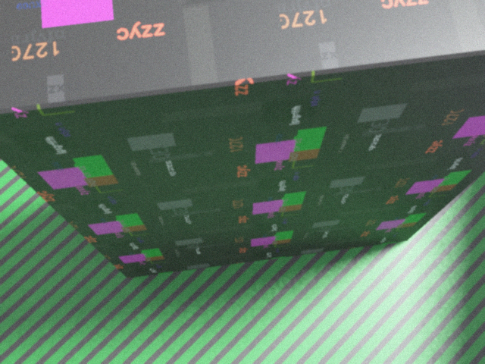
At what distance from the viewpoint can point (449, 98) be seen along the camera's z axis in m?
0.171

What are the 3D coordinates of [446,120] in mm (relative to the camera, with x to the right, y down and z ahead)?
(58, -17, 187)

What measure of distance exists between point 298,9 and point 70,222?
12.5 centimetres

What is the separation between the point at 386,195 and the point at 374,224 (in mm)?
51

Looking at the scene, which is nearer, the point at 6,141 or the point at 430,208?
the point at 6,141

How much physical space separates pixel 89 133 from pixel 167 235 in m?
0.117

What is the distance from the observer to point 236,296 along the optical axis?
35.1 cm

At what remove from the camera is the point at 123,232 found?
0.258m

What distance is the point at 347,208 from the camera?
270mm

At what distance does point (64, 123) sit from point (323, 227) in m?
0.167

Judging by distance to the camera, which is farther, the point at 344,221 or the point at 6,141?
the point at 344,221

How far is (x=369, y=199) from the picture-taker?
0.261 m

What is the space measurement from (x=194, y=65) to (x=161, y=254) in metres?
0.173

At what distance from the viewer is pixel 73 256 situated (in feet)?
1.175

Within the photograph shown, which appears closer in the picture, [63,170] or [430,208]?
[63,170]

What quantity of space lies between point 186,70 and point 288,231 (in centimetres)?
16.1

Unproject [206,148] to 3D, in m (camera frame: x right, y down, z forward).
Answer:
(-0.010, -0.009, 0.182)

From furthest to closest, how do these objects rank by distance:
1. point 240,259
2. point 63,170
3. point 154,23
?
point 240,259, point 63,170, point 154,23

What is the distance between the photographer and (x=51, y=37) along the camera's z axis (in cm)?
14.9

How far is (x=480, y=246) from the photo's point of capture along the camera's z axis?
359 millimetres

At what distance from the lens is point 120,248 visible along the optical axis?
284mm

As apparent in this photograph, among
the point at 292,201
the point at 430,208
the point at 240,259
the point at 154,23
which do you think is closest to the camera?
the point at 154,23

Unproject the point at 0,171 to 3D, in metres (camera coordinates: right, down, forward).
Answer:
(-0.138, -0.006, 0.373)
